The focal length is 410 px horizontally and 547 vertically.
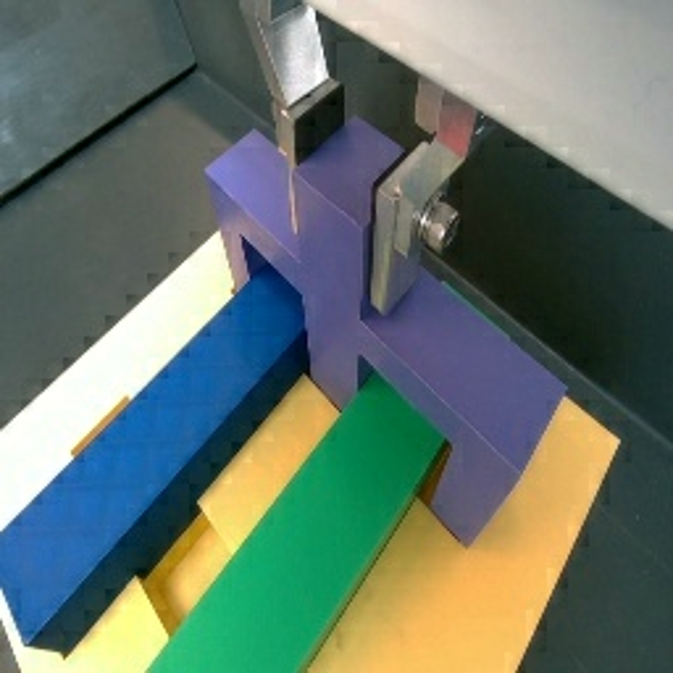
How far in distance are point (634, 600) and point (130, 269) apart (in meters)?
0.365

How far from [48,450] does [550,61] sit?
0.235m

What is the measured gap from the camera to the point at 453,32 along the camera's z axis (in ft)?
0.233

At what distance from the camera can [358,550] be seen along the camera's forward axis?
151mm

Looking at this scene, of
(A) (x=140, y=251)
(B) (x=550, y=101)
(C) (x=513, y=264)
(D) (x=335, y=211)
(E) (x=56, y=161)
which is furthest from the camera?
(E) (x=56, y=161)

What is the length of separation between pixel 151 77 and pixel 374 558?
1.401 feet

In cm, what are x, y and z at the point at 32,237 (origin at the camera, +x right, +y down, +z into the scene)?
(-25.2, -6.3, 34.6)

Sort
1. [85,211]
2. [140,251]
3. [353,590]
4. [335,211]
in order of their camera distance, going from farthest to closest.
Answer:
1. [85,211]
2. [140,251]
3. [353,590]
4. [335,211]

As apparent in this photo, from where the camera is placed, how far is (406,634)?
0.530 ft

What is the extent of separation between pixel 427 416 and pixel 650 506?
17.6 cm

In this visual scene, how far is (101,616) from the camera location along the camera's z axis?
0.554 ft

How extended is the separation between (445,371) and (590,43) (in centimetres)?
8.9

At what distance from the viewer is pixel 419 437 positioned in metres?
0.169

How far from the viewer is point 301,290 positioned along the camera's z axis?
17.1 centimetres

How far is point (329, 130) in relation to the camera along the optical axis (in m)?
0.139

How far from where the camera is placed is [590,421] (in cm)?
19.7

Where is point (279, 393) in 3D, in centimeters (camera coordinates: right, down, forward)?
(-2.4, 2.1, 20.2)

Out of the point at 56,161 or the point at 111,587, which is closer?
the point at 111,587

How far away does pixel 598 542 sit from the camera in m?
0.223

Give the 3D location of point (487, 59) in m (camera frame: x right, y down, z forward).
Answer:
(0.027, -0.035, 0.069)

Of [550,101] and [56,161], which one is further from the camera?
[56,161]

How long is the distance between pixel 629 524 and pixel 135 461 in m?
0.257

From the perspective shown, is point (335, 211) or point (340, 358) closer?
point (335, 211)
